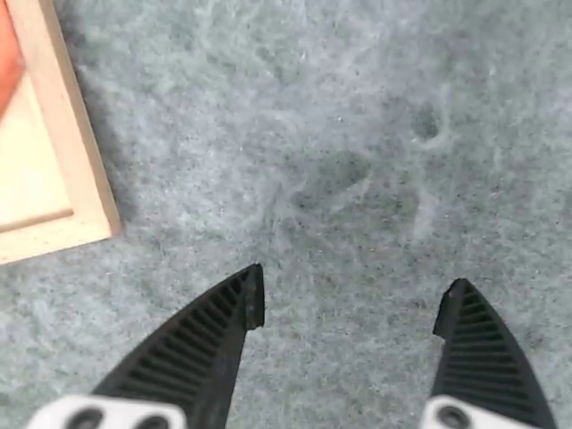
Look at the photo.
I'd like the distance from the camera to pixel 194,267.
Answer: 0.143 metres
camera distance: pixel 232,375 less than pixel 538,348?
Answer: Yes
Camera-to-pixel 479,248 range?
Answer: 0.146 metres
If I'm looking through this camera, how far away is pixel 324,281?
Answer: 0.145 metres
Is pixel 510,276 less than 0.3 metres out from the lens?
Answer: Yes
